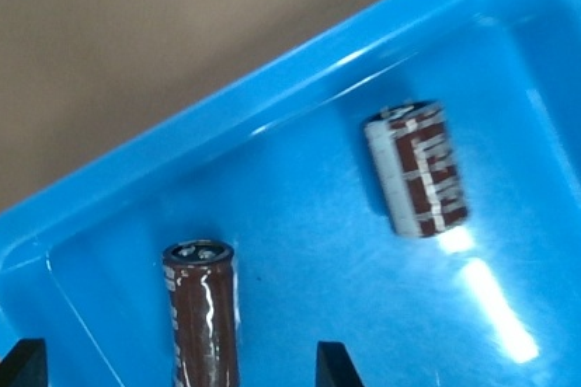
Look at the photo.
Operator: Viewing this photo upside down, on which side of the dark electrolytic capacitor seen at (x=409, y=139) does the dark brown cylindrical capacitor seen at (x=199, y=272) appear: right or left?
Robot: Right.
Operator: Suppose the image is mirrored top-to-bottom; is the dark brown cylindrical capacitor seen at (x=199, y=272) then positioned lower in it than the dark electrolytic capacitor seen at (x=409, y=139)?
Robot: No.
Operator: If a finger tracing straight across the picture must touch the dark brown cylindrical capacitor seen at (x=199, y=272) before the dark electrolytic capacitor seen at (x=409, y=139), does it start from the right or left?
Robot: Left.
